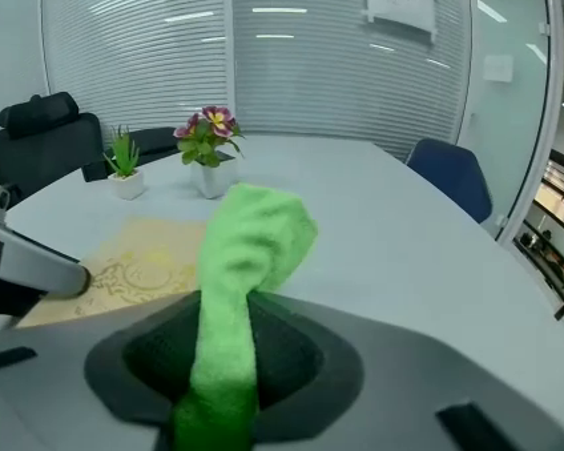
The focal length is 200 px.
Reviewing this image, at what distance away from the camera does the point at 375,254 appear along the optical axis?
260mm

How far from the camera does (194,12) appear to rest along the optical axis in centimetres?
45.2

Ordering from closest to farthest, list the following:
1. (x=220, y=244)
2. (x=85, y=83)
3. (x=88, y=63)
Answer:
(x=220, y=244) < (x=88, y=63) < (x=85, y=83)

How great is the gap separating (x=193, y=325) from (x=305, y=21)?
91.3 cm

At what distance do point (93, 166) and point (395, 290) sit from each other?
0.61 m

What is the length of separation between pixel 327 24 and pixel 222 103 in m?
0.52

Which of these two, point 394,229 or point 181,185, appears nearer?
point 394,229

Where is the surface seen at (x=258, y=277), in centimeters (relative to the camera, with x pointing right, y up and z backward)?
(-1.2, -2.9, -11.2)

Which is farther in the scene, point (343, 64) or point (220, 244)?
point (343, 64)

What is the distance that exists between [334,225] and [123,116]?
100.0 centimetres

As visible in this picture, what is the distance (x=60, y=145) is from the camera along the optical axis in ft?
1.64

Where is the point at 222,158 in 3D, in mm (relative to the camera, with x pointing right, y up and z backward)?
(-96, 111, -311)

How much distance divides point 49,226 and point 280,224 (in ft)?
1.27

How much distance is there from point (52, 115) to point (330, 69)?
1.24 m

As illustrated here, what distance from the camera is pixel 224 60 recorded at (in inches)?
23.05

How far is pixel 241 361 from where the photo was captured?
9.7 cm

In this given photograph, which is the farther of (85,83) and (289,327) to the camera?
(85,83)

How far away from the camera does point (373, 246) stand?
272mm

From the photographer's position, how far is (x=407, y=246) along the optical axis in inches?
10.92

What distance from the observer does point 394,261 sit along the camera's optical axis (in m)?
0.25

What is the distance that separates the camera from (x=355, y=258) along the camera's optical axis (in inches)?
9.90

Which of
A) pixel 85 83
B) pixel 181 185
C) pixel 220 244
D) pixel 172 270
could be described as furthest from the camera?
pixel 85 83

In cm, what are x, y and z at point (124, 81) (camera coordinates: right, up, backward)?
(-66.0, 62.7, -55.7)
